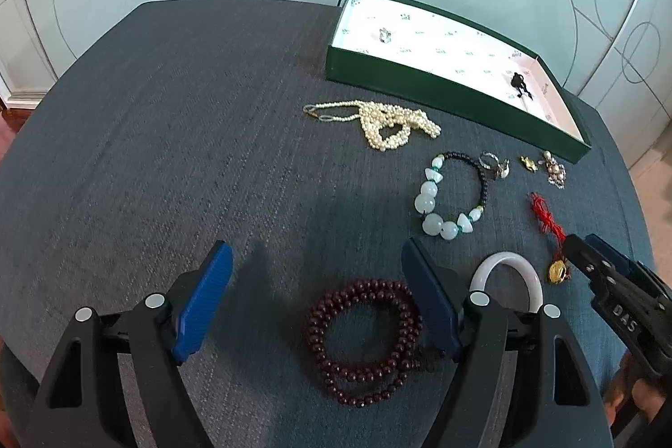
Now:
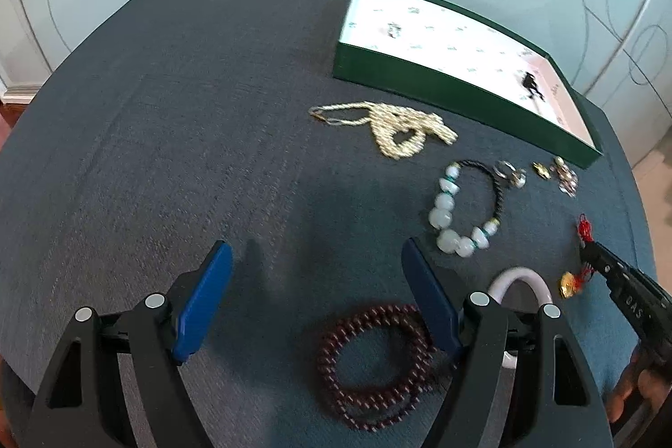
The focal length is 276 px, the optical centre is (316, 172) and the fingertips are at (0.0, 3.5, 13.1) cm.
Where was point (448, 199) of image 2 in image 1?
[432, 186]
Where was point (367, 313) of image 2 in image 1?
[354, 286]
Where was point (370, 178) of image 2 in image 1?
[359, 168]
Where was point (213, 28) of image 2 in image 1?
[214, 35]
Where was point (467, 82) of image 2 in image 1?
[455, 82]
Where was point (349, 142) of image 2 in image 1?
[339, 136]
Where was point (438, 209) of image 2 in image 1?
[423, 196]
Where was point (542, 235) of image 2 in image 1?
[528, 222]
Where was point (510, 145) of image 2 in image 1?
[496, 140]
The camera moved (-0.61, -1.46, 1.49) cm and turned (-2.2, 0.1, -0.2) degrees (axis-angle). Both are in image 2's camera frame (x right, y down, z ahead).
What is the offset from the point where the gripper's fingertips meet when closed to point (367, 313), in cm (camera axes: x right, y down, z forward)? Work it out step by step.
In image 1: (354, 286)
Lens distortion: too large to triangulate
Estimated depth ≈ 12.6 cm
Right of the camera ≈ 2.6 cm
Down from the camera ≈ 7.2 cm
From the fingertips = (right, down, depth) - fingertips = (2.6, 7.2, 12.6) - (0.0, 3.5, 13.1) = (2.6, 3.7, -0.5) cm
Would the fingertips close on that exact spot? no
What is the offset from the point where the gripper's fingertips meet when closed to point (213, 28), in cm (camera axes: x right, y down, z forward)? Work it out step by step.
In image 1: (214, 35)
Lens distortion: too large to triangulate
Estimated depth ≈ 25.6 cm
Right of the camera ≈ -11.3 cm
Down from the camera ≈ -15.7 cm
From the fingertips = (right, down, depth) - fingertips = (-11.3, -15.7, 25.6) - (0.0, 3.5, 13.1) = (-11.3, -19.2, 12.5) cm
Would the fingertips close on that exact spot? no
